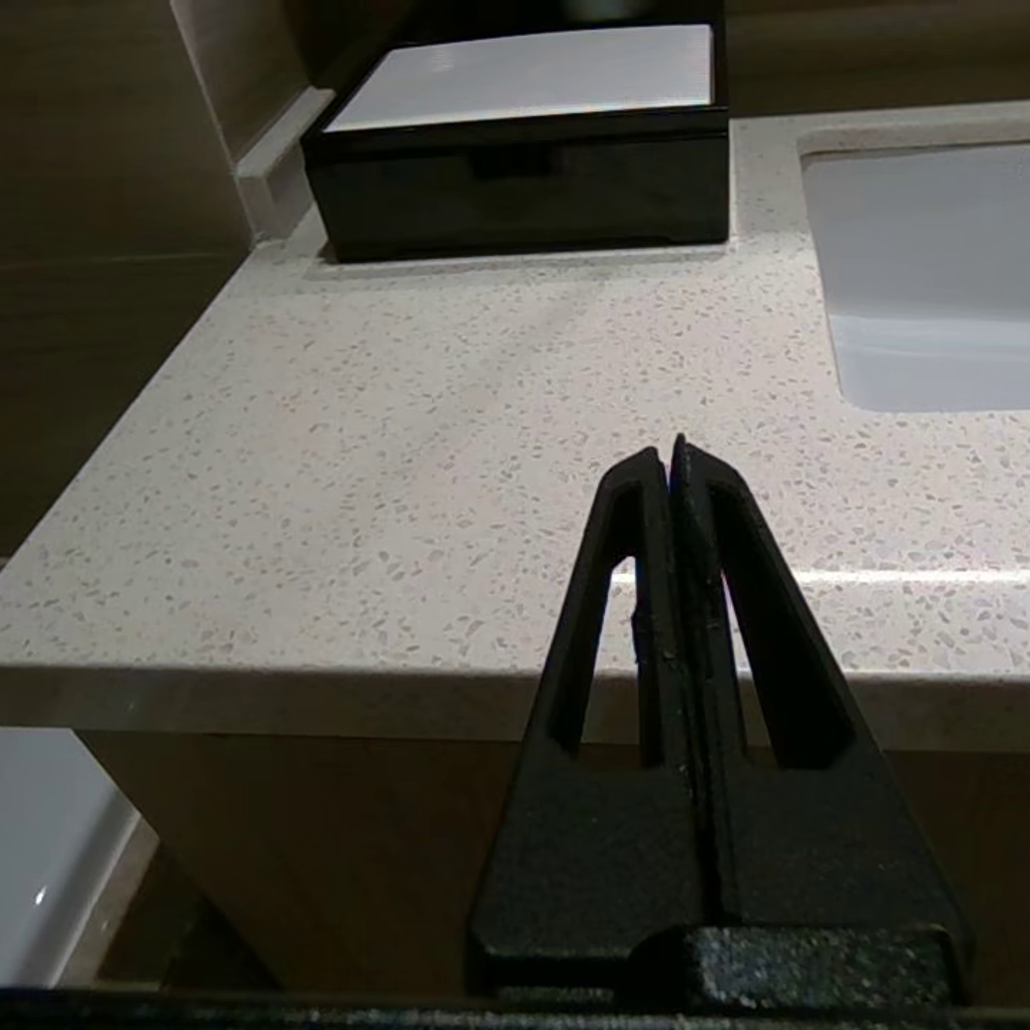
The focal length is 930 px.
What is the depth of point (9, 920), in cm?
48.6
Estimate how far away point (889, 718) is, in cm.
28.2
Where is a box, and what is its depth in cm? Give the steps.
Position in the image: (521, 179)
Endpoints: (306, 135), (727, 115)
Size in pixels = √((727 - 306)² + (135 - 115)²) = 421 px
True size ≈ 20.8 cm
Distance = focal length · true size / size in pixels = 930 · 20.8 / 421 = 45.9 cm
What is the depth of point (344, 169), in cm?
46.4
